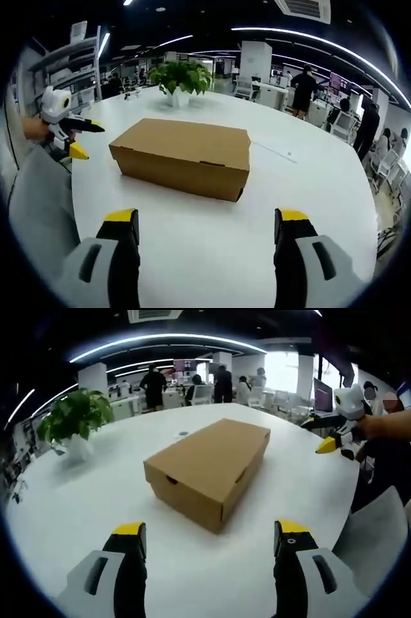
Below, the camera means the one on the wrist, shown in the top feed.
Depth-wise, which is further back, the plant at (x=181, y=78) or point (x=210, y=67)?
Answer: My answer is point (x=210, y=67).
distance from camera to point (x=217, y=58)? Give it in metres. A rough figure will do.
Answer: It's 5.2 meters away.
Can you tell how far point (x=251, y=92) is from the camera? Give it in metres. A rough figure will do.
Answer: It's about 2.9 meters away.
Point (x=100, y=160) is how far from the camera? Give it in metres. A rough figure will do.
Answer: Point (x=100, y=160) sits about 0.3 meters away.
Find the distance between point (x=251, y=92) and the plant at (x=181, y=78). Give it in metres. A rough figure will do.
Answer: Close to 2.8 meters.
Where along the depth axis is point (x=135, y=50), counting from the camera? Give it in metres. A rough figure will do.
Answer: Around 4.5 meters.
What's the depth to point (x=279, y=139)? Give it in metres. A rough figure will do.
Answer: I'd say 0.5 meters.
